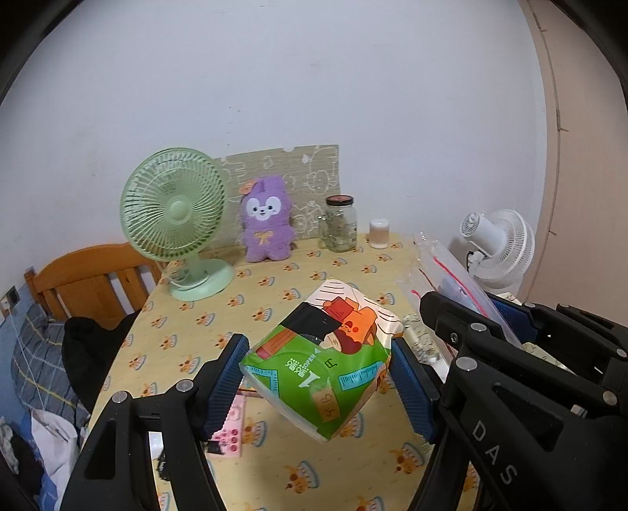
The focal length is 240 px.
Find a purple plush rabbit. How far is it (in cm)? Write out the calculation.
Pixel: (267, 204)
Opposite edges: (242, 221), (289, 216)
Size in pixels = sqrt((289 - 242)^2 + (221 - 216)^2) = 47 px
Real size ≈ 12.2 cm
Distance from the camera = focal length * real size / size in pixels = 240 * 12.2 / 47 = 62.3 cm
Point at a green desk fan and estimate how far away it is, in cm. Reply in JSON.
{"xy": [173, 197], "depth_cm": 35.1}
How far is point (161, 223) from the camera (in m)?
0.358
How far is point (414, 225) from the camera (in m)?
0.770
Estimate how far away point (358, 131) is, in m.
0.598
